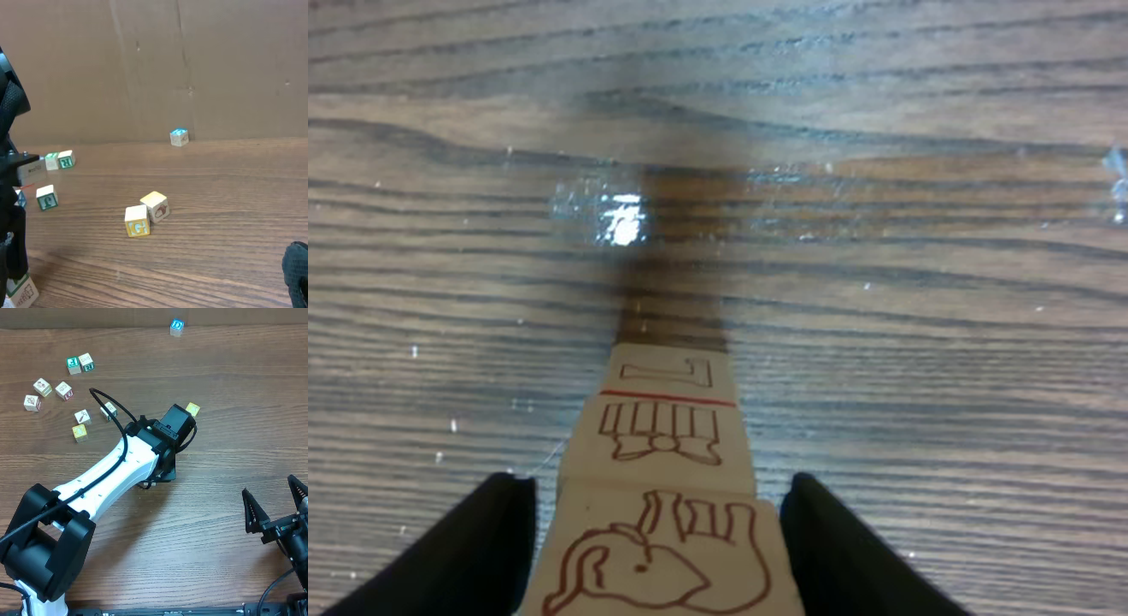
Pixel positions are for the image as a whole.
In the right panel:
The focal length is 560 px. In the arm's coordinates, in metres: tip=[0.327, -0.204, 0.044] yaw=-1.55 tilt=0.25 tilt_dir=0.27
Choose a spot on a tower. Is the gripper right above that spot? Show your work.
Tower: pixel (663, 463)
Going straight down, the gripper lands at: (647, 397)
Offset right in the picture ≈ 0.005 m
Offset up in the picture ≈ 0.012 m (measured parallel to the ground, though from here the point appears below the landing spot)
Picture right, in the arm's axes = (cos(yaw), sin(yaw)) = (cos(-1.55), sin(-1.55)) = (0.021, -1.000)
Picture up, in the arm's axes = (-sin(yaw), cos(yaw)) = (1.000, 0.021)
Move = offset right × picture right + offset up × picture up = 0.005 × (0.021, -1.000) + 0.012 × (1.000, 0.021) = (0.012, -0.005) m
Goal = tip + move = (0.327, -0.204) + (0.012, -0.005) = (0.339, -0.209) m
Length of the move = √(0.012² + (-0.005)²) = 0.013 m
Lined up (within 0.02 m)? 0.013 < 0.02, so yes
